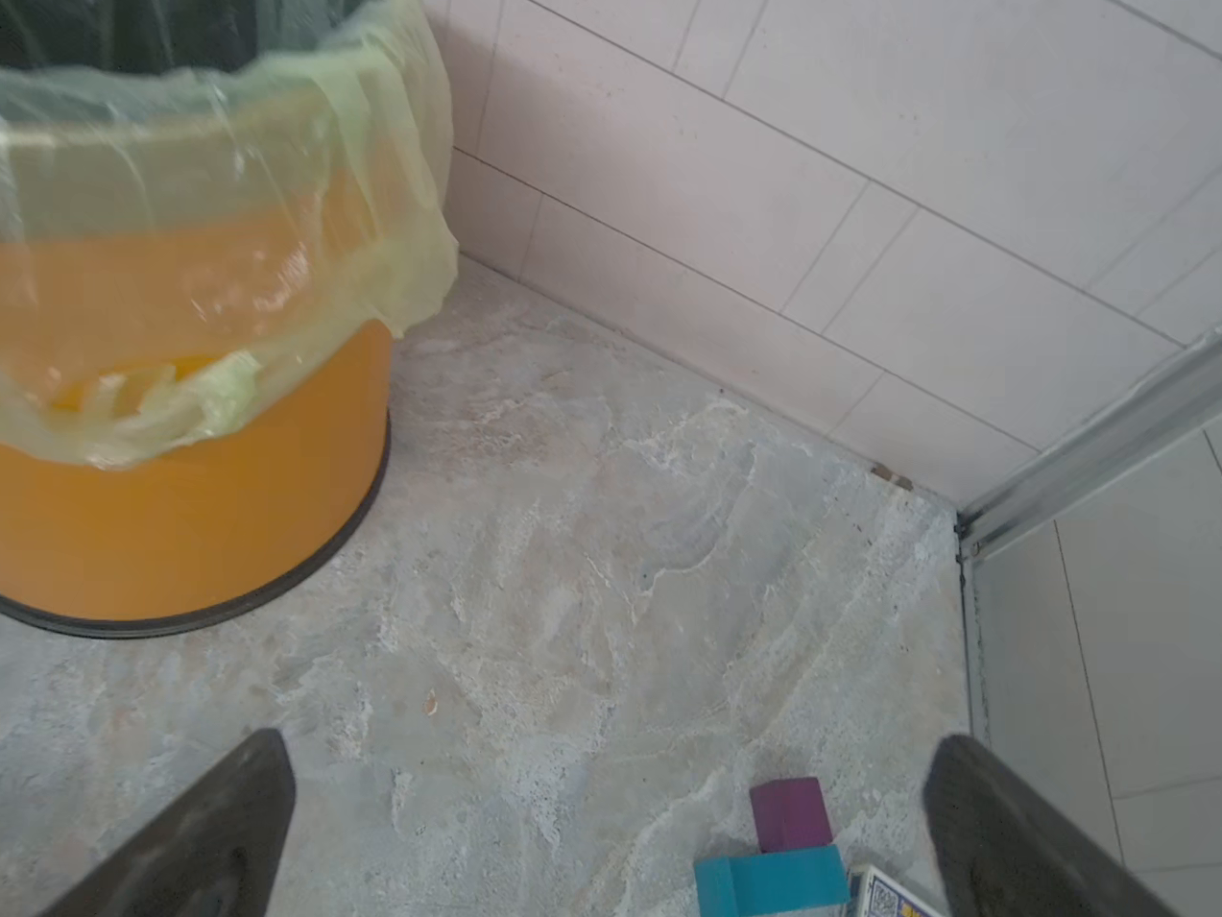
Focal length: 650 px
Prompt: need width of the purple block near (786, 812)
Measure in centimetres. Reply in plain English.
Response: The width of the purple block near (786, 812) is 4.0 centimetres.

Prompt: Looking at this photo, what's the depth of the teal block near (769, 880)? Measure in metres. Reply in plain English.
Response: The depth of the teal block near (769, 880) is 0.339 metres.

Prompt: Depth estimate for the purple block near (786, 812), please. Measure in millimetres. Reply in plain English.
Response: The z-distance from the camera to the purple block near (786, 812) is 354 millimetres.

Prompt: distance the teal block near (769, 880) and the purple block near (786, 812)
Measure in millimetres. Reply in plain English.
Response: Straight-line distance, the teal block near (769, 880) to the purple block near (786, 812): 31 millimetres.

